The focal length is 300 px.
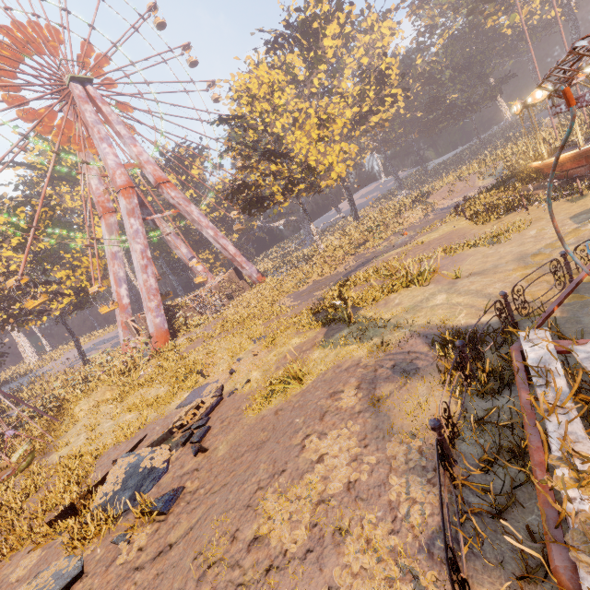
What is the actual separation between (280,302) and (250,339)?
945 cm

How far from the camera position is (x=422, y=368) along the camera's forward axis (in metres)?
6.42

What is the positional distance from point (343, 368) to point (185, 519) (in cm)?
494

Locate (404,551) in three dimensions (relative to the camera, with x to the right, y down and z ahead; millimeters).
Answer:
(1256, 2953, 3393)

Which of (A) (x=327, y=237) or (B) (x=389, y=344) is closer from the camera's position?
(B) (x=389, y=344)

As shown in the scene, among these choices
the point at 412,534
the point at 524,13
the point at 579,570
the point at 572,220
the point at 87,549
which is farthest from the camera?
the point at 524,13

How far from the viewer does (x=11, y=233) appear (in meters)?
30.5

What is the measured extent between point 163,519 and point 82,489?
5189 millimetres

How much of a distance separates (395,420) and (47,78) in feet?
135

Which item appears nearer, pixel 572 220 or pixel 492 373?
pixel 492 373

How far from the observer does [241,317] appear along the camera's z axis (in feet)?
68.4

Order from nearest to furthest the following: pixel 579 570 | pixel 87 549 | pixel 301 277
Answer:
pixel 579 570
pixel 87 549
pixel 301 277

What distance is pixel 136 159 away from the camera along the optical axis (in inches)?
1230

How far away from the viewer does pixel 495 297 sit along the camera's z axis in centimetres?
823

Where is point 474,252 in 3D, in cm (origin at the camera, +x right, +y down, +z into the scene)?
(754, -180, 1241)

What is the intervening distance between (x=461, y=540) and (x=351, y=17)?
54.5 meters

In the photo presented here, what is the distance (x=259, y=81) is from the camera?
26.8 meters

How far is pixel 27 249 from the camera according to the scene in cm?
2414

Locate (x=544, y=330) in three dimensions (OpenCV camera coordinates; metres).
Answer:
(3.87, 0.55, 4.57)

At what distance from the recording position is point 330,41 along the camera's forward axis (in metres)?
38.4

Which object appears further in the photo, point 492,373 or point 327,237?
point 327,237

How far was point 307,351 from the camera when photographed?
10391mm

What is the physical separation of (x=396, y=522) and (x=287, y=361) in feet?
23.9
